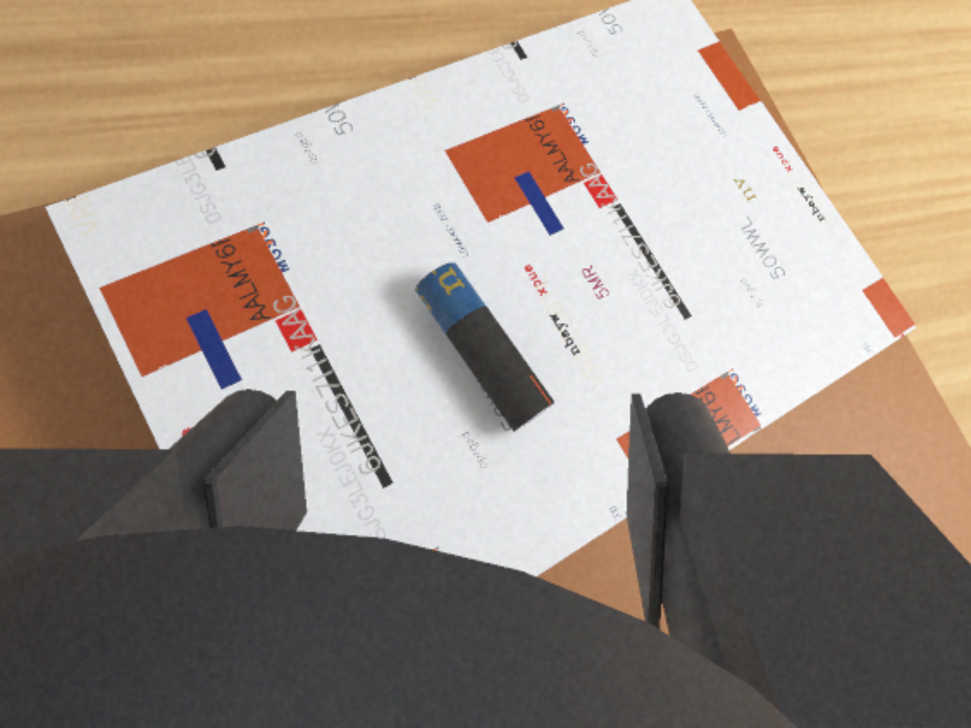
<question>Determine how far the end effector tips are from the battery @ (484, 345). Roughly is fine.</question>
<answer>3 in.</answer>
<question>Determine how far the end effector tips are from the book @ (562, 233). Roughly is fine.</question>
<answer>5 in.</answer>
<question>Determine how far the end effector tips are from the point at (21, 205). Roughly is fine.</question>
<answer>8 in.</answer>
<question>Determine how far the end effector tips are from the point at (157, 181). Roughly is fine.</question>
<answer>6 in.</answer>
